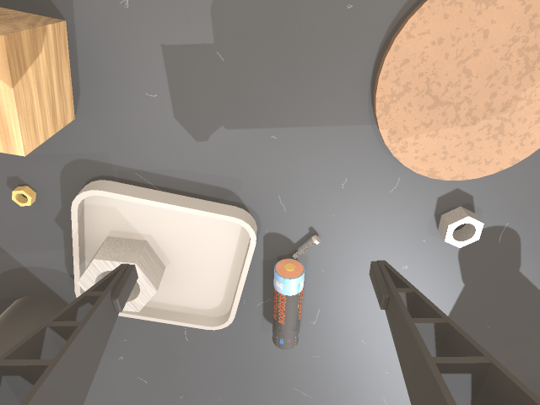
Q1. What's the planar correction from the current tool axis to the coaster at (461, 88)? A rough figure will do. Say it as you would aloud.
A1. four inches right, then two inches up

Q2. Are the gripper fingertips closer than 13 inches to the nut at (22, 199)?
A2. yep

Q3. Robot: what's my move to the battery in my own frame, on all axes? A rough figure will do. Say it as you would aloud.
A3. one inch right, then three inches down, then two inches forward

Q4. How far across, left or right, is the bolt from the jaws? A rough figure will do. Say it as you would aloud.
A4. one inch right

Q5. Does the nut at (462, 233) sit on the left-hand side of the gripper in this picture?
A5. nope

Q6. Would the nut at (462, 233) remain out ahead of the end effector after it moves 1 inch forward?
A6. yep

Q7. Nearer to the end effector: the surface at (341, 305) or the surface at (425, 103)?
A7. the surface at (425, 103)

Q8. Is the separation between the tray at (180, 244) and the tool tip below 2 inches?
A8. nope

